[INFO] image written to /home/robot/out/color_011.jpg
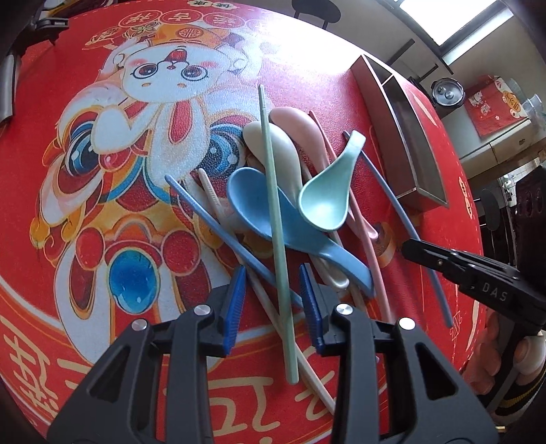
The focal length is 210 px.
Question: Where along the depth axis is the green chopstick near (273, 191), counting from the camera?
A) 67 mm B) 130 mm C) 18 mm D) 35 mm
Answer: B

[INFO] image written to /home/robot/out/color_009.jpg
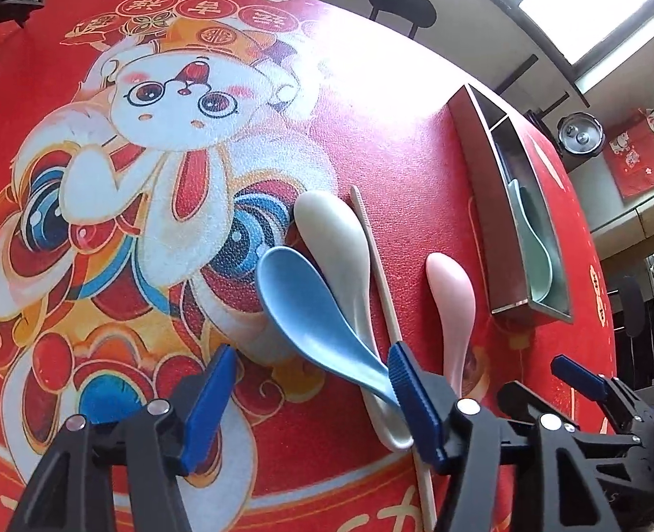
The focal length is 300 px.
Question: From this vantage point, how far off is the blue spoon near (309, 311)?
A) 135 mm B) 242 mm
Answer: A

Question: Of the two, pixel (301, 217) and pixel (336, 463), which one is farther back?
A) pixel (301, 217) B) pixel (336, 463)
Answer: A

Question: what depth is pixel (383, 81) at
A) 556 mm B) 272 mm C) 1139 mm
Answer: B

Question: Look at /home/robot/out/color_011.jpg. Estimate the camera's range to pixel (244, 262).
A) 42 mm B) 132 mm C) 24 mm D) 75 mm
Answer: B

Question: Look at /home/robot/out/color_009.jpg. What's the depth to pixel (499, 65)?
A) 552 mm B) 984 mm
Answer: B

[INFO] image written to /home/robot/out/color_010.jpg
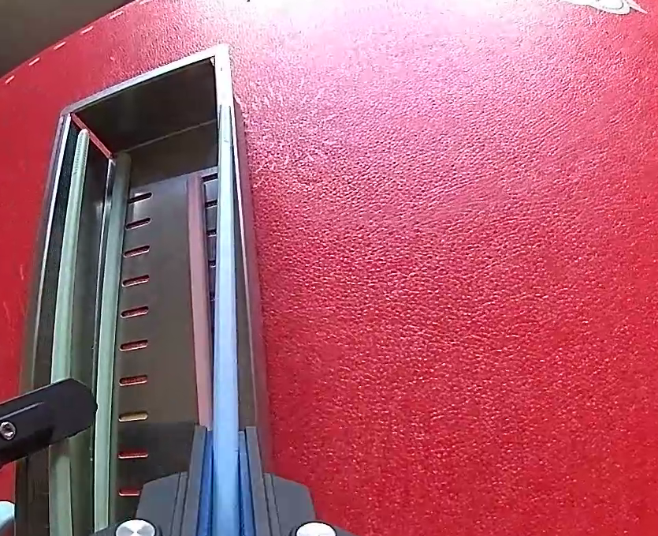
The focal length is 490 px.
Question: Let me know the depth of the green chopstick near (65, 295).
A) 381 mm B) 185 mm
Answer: B

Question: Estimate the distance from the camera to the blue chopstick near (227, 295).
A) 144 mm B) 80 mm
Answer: A

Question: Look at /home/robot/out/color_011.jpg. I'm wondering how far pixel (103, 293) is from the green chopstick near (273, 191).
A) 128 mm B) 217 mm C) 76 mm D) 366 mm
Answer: A

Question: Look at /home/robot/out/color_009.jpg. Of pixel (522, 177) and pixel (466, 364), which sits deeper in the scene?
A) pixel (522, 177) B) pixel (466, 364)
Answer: A

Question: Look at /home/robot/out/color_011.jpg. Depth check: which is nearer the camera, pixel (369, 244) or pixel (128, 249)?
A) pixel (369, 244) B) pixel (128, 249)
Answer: B

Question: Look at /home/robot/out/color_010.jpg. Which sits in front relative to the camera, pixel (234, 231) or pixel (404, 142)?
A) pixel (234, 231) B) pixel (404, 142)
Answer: A

